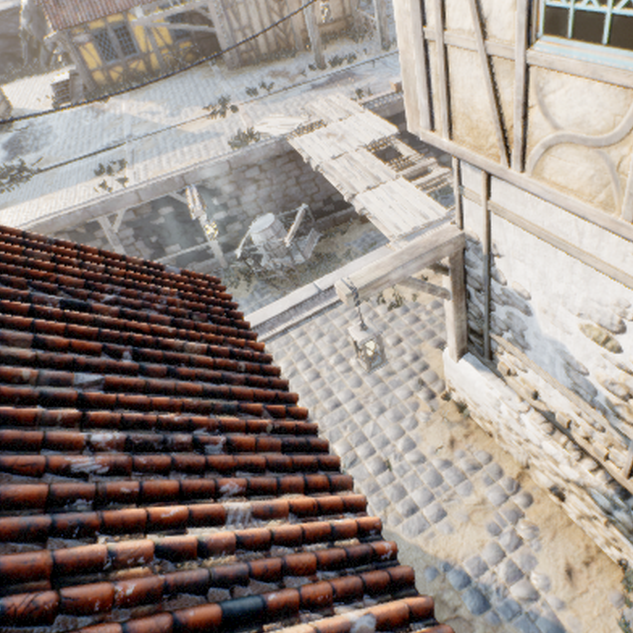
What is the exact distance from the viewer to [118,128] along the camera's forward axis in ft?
64.9

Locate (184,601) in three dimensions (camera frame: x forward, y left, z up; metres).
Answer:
(2.43, 0.60, -1.30)

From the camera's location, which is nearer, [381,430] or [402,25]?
[402,25]

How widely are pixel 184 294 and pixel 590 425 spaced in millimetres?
4330

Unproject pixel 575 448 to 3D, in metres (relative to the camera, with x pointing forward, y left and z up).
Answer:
(5.60, -2.83, -1.42)

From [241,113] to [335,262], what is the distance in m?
6.64

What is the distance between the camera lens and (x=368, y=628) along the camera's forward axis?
273 cm

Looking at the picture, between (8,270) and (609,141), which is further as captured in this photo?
(8,270)

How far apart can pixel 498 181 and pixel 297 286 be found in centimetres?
1117

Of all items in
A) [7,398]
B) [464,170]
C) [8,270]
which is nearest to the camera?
[7,398]

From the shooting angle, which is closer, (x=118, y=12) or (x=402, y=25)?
(x=402, y=25)

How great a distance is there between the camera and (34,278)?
417 centimetres

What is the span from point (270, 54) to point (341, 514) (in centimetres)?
2250

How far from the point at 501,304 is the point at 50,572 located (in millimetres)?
4839

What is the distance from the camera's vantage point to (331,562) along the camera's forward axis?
9.84ft

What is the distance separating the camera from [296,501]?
3.27 metres

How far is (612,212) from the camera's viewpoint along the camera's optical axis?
3452 millimetres

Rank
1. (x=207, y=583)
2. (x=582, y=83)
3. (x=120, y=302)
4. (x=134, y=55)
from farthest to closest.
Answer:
(x=134, y=55), (x=120, y=302), (x=582, y=83), (x=207, y=583)

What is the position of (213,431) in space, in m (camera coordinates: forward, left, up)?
(3.58, 0.69, -0.78)

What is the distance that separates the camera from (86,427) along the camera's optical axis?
10.1ft

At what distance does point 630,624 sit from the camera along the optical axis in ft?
17.2

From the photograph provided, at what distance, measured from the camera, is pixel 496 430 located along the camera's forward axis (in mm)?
6743

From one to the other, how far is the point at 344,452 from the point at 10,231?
495cm
